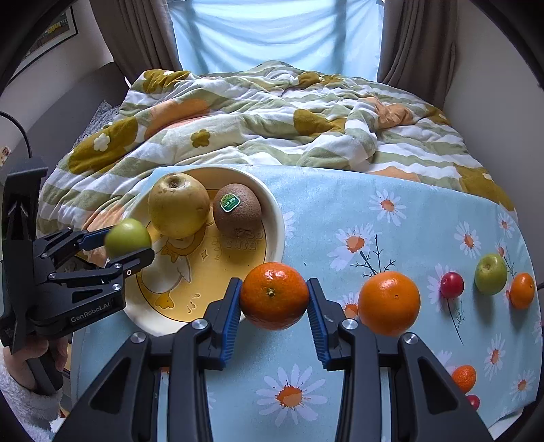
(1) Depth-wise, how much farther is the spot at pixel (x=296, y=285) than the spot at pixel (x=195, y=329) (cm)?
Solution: about 2.6 centimeters
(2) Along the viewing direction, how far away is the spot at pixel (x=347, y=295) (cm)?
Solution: about 19.0 centimeters
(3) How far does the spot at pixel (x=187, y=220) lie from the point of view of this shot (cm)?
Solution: about 19.6 centimeters
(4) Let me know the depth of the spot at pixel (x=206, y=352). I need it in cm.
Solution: about 6.7 centimeters
